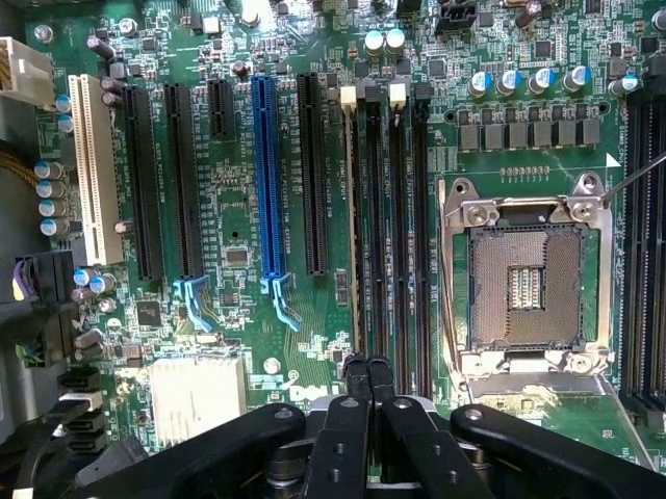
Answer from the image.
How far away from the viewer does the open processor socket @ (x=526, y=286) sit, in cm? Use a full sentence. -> The depth of the open processor socket @ (x=526, y=286) is 18.8 centimeters.
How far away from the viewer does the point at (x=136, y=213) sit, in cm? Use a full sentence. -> The depth of the point at (x=136, y=213) is 19.3 centimeters.
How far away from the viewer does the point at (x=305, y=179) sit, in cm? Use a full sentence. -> The depth of the point at (x=305, y=179) is 18.6 centimeters.
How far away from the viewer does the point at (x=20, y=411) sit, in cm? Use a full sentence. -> The depth of the point at (x=20, y=411) is 19.8 centimeters.
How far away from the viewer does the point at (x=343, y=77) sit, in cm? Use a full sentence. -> The depth of the point at (x=343, y=77) is 18.6 centimeters.
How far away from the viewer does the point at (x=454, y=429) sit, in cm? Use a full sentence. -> The depth of the point at (x=454, y=429) is 10.2 centimeters.
